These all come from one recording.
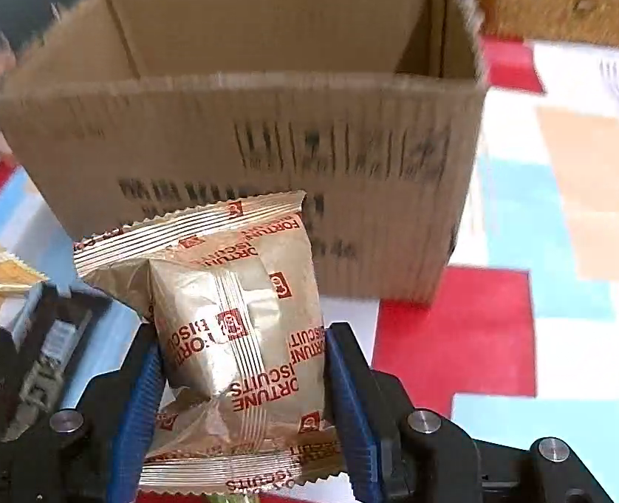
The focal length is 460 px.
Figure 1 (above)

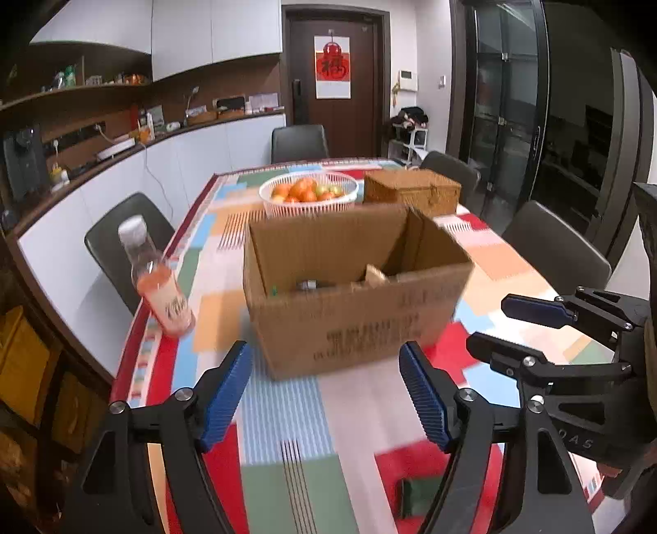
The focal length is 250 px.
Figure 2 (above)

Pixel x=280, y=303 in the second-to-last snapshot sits 11.2 cm from the camera.
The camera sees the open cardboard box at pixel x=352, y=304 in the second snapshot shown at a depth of 22.4 cm.
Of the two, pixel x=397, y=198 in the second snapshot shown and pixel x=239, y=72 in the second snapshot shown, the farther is pixel x=239, y=72 in the second snapshot shown.
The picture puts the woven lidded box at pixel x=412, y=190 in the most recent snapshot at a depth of 56.9 cm.
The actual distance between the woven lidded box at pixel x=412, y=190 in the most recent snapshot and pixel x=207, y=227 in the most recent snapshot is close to 54.7 cm.
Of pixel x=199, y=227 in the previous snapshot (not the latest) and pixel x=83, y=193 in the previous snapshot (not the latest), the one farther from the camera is pixel x=83, y=193 in the previous snapshot (not the latest).
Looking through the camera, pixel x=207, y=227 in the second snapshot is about 63.3 cm away.
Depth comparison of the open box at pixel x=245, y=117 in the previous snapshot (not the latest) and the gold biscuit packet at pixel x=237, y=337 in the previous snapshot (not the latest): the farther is the open box.
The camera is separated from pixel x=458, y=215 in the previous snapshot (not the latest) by 19.7 cm.
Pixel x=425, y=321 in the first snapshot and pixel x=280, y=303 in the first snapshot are 16.8 cm apart.
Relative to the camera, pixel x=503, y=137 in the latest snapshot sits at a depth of 118.1 cm.
